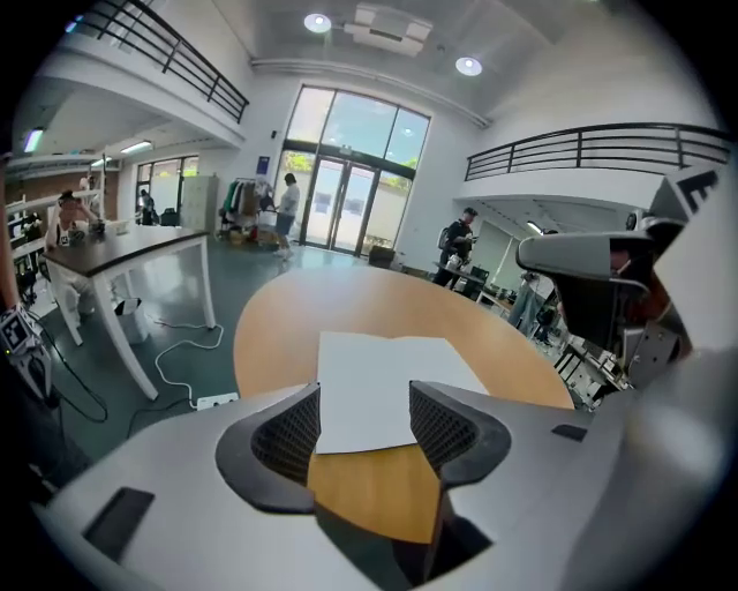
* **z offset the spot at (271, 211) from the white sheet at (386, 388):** 271 cm
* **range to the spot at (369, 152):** 329 cm
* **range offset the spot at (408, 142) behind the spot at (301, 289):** 277 cm
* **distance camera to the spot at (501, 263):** 448 cm
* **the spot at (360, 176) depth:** 356 cm
